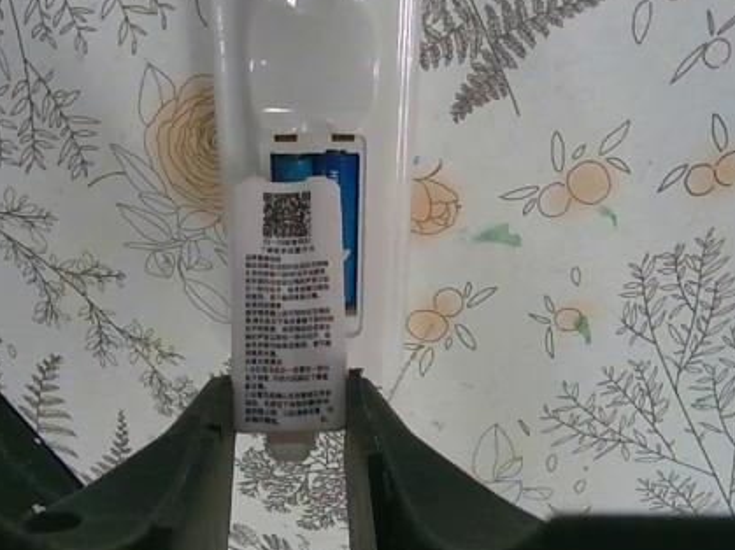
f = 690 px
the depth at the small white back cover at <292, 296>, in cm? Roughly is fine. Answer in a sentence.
The camera sees the small white back cover at <292, 296> at a depth of 14 centimeters.
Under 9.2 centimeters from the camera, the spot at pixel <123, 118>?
no
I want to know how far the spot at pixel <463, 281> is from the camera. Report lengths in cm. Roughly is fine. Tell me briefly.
The spot at pixel <463, 281> sits 21 centimeters from the camera.
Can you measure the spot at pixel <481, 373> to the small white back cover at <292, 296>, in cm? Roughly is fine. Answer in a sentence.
distance from the spot at pixel <481, 373> to the small white back cover at <292, 296> is roughly 10 centimeters
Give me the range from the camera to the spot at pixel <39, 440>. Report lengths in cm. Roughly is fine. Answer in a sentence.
From where the picture was taken, the spot at pixel <39, 440> is about 23 centimeters away.
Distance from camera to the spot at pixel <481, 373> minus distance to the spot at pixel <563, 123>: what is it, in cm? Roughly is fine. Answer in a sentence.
Behind the spot at pixel <563, 123>, at a greater camera distance, sits the spot at pixel <481, 373>, by 4 centimeters.
